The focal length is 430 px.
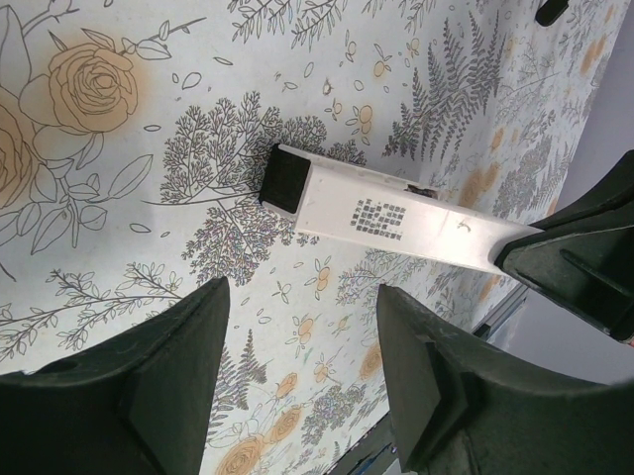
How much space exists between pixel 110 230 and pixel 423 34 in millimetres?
200

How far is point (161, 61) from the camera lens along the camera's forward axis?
141 mm

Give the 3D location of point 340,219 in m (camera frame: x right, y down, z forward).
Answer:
(0.010, -0.008, 0.183)

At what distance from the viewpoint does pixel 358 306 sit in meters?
0.31

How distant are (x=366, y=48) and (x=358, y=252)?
0.412ft

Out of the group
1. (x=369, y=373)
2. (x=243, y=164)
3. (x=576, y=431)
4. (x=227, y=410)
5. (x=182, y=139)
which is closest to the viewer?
(x=576, y=431)

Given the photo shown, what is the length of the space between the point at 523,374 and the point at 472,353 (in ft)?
0.05

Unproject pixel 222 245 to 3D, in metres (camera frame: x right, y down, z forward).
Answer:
(-0.043, 0.004, 0.192)

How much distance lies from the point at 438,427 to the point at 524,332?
84.7 centimetres

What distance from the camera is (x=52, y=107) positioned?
0.12m

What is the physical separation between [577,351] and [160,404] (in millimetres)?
868

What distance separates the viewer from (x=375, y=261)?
0.999 feet

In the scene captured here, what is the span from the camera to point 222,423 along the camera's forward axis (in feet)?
0.79

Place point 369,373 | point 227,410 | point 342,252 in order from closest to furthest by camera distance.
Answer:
1. point 227,410
2. point 342,252
3. point 369,373

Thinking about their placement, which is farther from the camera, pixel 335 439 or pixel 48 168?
pixel 335 439

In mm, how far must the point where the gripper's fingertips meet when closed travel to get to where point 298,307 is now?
108

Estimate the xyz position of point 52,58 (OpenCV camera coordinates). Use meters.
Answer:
(-0.074, -0.050, 0.118)

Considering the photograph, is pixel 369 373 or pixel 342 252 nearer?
pixel 342 252

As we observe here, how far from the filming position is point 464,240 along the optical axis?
0.677ft

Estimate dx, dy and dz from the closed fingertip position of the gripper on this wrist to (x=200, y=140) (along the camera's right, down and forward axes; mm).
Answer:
(-41, -58, 14)

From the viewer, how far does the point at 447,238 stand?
20.3 centimetres

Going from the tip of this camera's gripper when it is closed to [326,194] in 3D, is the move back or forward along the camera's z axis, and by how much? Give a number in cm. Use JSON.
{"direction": "forward", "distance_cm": 2.8}

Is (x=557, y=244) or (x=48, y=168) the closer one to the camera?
(x=48, y=168)

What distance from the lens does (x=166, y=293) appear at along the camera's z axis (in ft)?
0.58

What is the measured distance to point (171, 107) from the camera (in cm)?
15.0

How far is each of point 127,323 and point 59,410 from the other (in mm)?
132

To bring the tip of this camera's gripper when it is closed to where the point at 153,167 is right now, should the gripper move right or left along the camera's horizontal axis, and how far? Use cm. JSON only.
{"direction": "left", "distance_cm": 5.5}
